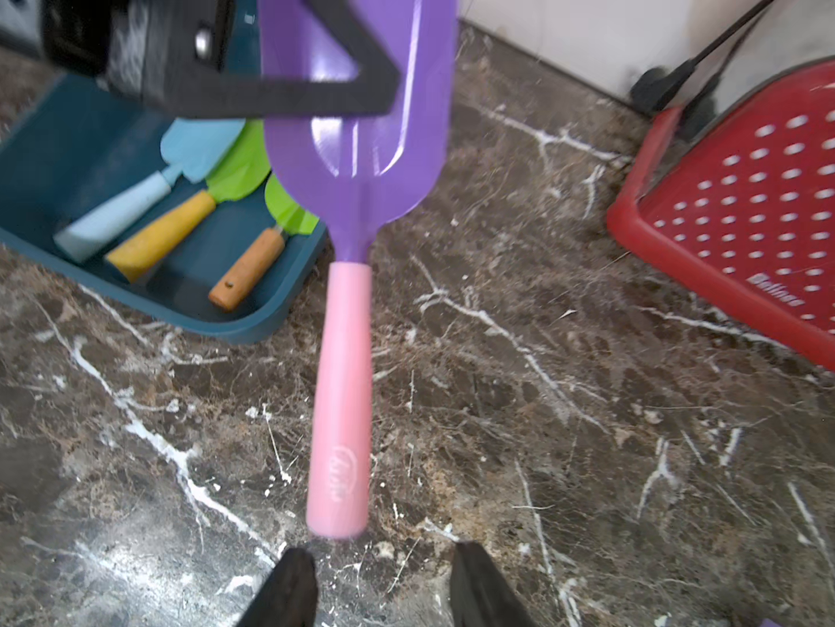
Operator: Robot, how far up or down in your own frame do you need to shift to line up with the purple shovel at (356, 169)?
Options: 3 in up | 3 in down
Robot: 3 in up
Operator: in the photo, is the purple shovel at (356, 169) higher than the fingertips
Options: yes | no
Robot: yes
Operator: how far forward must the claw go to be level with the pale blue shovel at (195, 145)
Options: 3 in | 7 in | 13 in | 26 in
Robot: 13 in
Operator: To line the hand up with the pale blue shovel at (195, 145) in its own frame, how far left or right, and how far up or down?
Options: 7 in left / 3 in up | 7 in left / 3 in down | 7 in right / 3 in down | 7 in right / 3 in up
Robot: 7 in left / 3 in up
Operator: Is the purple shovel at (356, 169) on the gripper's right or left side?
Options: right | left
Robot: left
